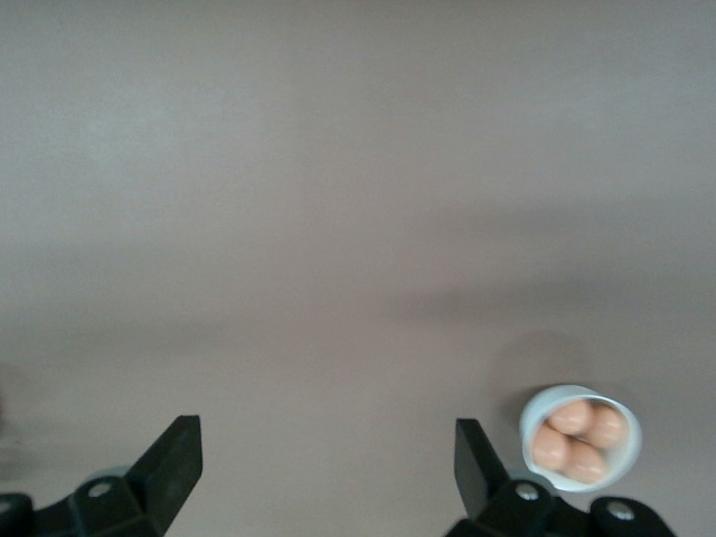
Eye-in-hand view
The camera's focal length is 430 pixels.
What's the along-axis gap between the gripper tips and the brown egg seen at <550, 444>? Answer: Looks like 27.2 cm.
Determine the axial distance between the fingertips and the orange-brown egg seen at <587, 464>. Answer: About 27.0 cm, forward only.
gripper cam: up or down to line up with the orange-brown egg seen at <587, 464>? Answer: Needs to go down.
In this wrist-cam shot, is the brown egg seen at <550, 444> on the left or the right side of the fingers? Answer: Right, no doubt.
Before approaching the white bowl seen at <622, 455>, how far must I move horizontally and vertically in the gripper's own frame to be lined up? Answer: Shift 29.8 cm right and 17.6 cm down.
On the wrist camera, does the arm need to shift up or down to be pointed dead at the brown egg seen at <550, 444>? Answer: That's a move down.
